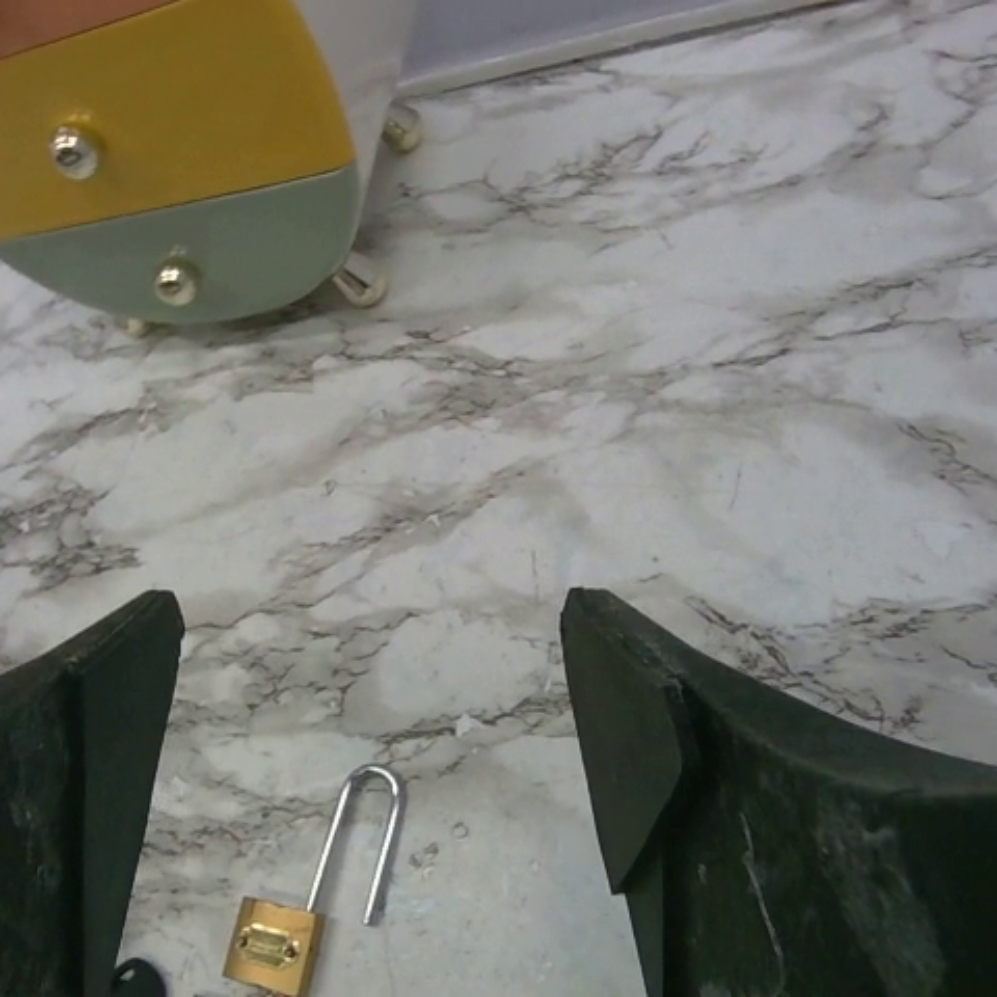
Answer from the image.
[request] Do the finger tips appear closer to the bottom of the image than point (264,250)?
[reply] yes
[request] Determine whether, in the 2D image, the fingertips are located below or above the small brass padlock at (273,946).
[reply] above
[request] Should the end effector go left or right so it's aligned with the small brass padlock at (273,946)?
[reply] left
